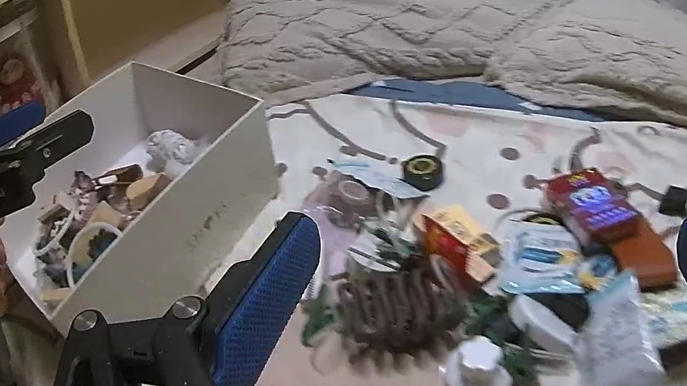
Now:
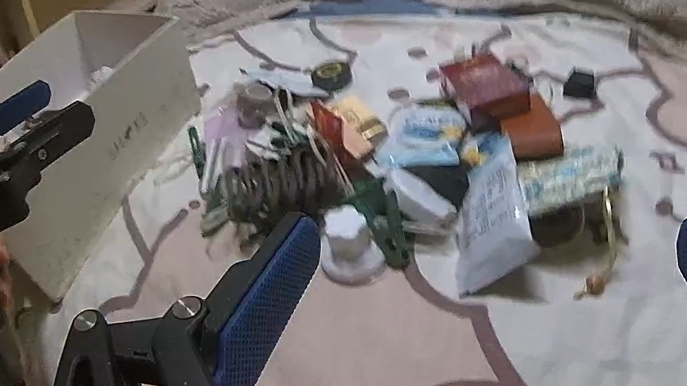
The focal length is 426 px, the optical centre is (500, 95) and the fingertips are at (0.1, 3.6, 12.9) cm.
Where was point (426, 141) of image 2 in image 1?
[544, 264]
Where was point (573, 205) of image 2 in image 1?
out of view
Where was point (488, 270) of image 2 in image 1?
out of view
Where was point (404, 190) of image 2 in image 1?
[536, 321]
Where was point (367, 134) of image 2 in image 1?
[479, 251]
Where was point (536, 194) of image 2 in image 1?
[663, 329]
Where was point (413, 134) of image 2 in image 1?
[530, 256]
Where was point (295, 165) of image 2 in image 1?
[416, 288]
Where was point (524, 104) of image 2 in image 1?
[632, 229]
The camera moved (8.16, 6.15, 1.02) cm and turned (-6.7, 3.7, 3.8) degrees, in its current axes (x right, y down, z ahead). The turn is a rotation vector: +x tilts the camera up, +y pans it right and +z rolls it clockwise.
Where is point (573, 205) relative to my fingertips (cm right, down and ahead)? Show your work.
Match in image 1: out of view, so can't triangulate
Depth ≈ 25.9 cm
Right of the camera ≈ 4.6 cm
Down from the camera ≈ 6.9 cm
From the fingertips = (right, down, depth) − fingertips = (4.6, 6.9, 25.9) − (0.1, 3.6, 12.9) = (4.5, 3.3, 13.0) cm
If I closed now, would that point be between the fingertips? no
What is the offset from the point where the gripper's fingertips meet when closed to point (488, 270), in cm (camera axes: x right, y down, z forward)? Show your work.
Match in image 1: out of view, so can't triangulate
Depth ≈ 24.4 cm
Right of the camera ≈ -0.7 cm
Down from the camera ≈ 10.7 cm
From the fingertips = (right, down, depth) − fingertips = (-0.7, 10.7, 24.4) − (0.1, 3.6, 12.9) = (-0.8, 7.1, 11.5) cm
If I closed now, would that point be between the fingertips? no
